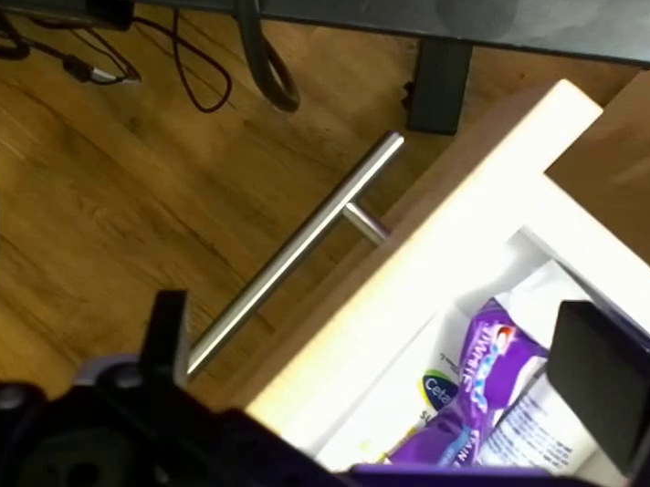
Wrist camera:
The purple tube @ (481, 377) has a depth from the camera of 12.5 in.
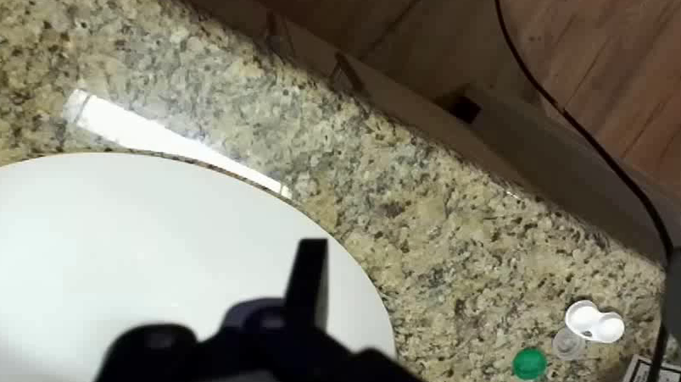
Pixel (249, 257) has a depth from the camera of 20.5 in.
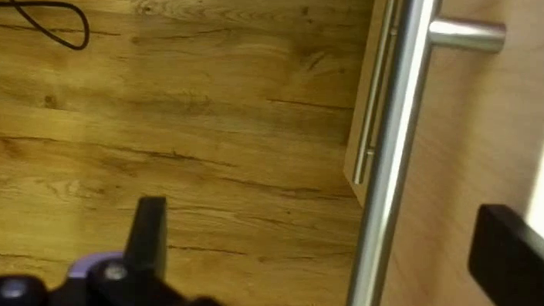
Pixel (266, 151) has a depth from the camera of 37.0 in.
